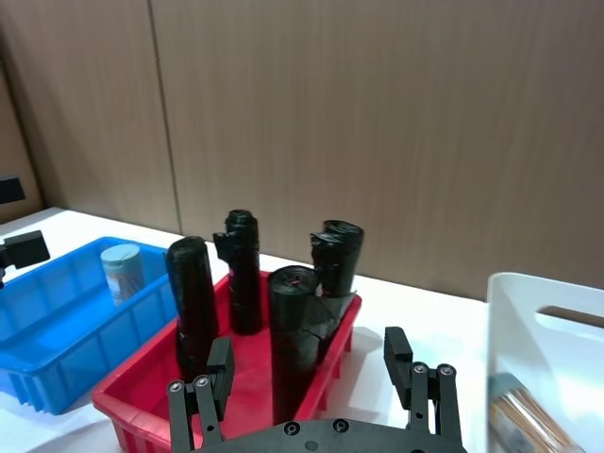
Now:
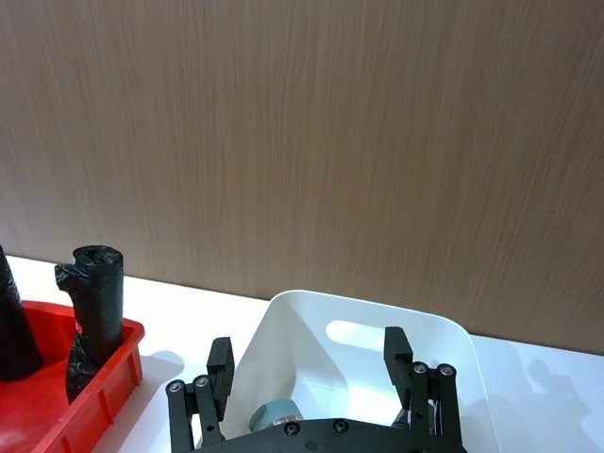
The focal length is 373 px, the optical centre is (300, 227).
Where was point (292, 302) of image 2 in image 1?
[504, 284]
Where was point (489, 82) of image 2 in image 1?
out of view
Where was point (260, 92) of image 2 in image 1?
[466, 95]
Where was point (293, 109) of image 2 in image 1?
[497, 110]
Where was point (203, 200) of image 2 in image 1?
[391, 195]
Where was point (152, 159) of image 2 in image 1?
[349, 158]
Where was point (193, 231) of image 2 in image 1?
[376, 224]
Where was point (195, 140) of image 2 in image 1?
[394, 140]
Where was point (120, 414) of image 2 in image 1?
[340, 373]
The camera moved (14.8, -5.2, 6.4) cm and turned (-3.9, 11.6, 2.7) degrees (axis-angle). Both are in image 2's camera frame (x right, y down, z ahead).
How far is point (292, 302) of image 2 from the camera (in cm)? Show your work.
Match in image 1: (504, 284)
Lens distortion: small
Corrected for the turn = (504, 284) rotated by (3.9, -11.6, -2.7) degrees = (415, 247)
Disparity in x = 415 - 292 = 123 px
Pixels from centre = 415 - 300 = 115 px
Depth = (focal length * move right - pixels from centre * move ahead) / disparity = (373 * 14.8 - 115 * 6.4) / 123 = (5520.4 - 736) / 123 = 4784.4 / 123 = 38.9 cm
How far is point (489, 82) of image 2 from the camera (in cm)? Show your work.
Match in image 1: out of view, so can't triangulate
Estimated depth ~ 36.4 cm
